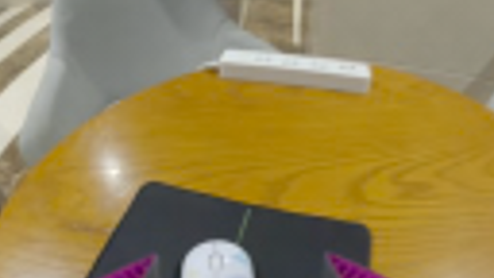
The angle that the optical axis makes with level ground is 40°.
